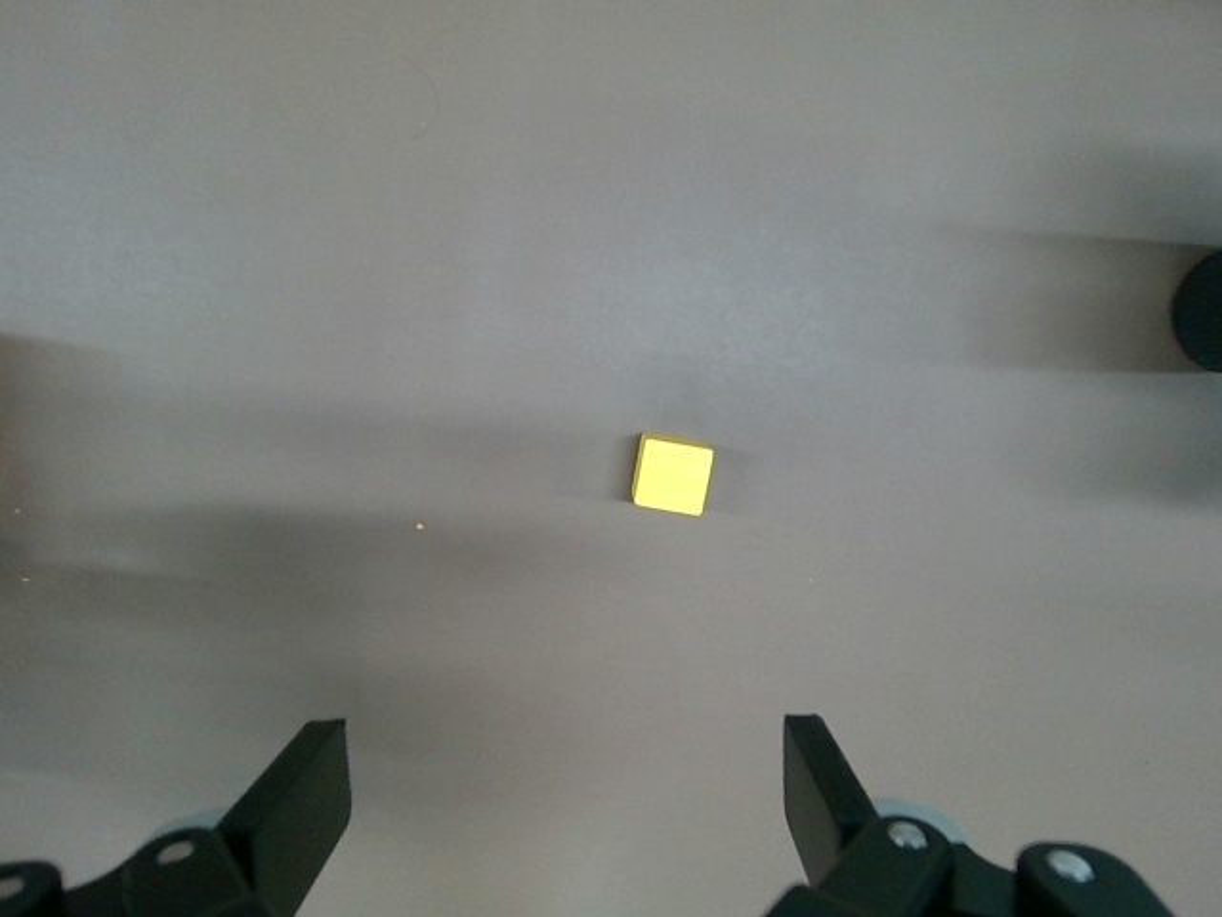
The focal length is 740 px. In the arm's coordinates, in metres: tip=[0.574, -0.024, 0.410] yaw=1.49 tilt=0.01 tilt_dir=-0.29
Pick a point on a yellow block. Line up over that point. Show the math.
Yellow block: pixel (673, 476)
Going straight down, the gripper lands at: (597, 472)
Error right in the image ≈ 0.055 m
Error up in the image ≈ 0.003 m
Image right, in the arm's axes = (cos(yaw), sin(yaw)) = (cos(1.49), sin(1.49)) = (0.081, 0.997)
Image up, in the arm's axes = (-sin(yaw), cos(yaw)) = (-0.997, 0.081)
Move = error right · image right + error up · image up = 0.055 · (0.081, 0.997) + 0.003 · (-0.997, 0.081) = (0.001, 0.055) m
New position = tip + move = (0.574, -0.024) + (0.001, 0.055) = (0.575, 0.031) m
Distance to move = √(0.001² + 0.055²) = 0.055 m
Lined up before the move (within 0.02 m)? 0.055 ≥ 0.02, so no
